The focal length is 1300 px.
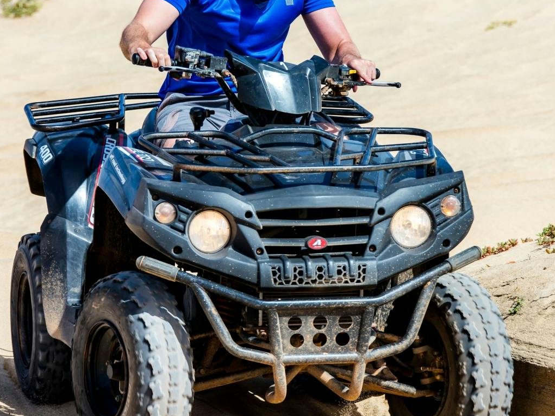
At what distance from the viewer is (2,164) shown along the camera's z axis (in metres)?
11.7

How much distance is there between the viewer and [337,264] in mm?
4428

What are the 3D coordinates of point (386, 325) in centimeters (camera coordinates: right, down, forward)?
(42, 45, 505)

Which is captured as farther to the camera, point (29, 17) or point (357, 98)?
point (29, 17)

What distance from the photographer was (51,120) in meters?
5.82

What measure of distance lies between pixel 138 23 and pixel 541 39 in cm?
1019

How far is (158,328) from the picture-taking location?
457 centimetres

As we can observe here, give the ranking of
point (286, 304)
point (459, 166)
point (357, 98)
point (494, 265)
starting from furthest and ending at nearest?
point (357, 98), point (459, 166), point (494, 265), point (286, 304)

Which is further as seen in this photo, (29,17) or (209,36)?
(29,17)

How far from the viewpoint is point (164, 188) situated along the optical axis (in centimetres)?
448

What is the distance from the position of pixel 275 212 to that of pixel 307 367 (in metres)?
0.58

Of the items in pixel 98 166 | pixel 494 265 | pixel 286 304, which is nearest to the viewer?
pixel 286 304

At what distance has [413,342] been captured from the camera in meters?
4.99

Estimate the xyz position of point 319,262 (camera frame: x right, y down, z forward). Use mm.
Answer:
(142, 185, 4433)

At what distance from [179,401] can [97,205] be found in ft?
3.54

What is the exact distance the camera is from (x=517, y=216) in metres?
8.79

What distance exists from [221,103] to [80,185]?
725 mm

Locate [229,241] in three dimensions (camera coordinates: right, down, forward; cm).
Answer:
(-16, 11, 449)

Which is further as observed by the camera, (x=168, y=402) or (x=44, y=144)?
(x=44, y=144)

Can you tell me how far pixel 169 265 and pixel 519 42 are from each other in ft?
36.2

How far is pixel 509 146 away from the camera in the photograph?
11122mm

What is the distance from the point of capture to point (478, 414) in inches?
189

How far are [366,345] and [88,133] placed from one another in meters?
1.87
